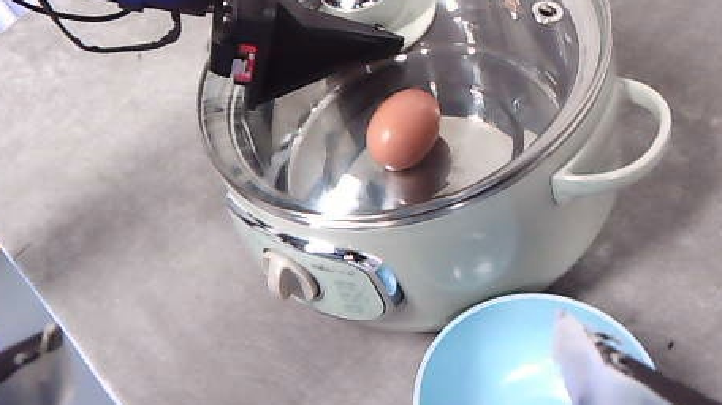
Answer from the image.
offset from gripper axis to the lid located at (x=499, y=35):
Right by 12 centimetres; up by 1 centimetre.
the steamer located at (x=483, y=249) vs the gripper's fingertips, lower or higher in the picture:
Higher.
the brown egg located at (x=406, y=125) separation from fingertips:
34 centimetres.
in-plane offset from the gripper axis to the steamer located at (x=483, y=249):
Go 8 centimetres right and 8 centimetres down.
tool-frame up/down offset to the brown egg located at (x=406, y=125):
It's 5 centimetres down in the gripper's frame.
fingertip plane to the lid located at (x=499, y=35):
35 centimetres.
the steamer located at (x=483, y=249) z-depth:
37 centimetres.
